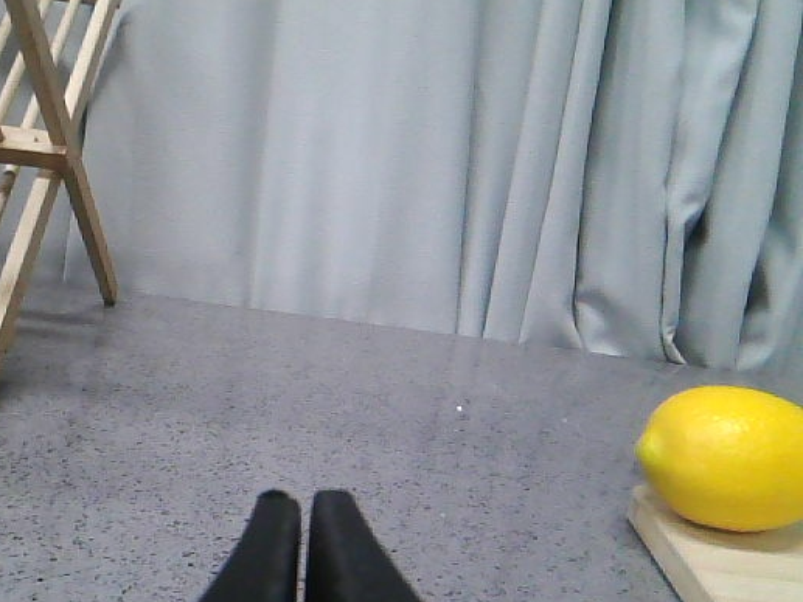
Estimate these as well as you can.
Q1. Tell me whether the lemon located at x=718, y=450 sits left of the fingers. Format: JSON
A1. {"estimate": false}

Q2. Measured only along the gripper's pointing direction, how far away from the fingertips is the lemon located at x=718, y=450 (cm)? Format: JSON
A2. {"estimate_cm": 19.0}

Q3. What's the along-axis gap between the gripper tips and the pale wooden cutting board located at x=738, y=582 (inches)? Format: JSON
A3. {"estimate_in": 6.2}

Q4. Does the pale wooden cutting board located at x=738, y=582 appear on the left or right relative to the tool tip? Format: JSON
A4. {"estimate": "right"}

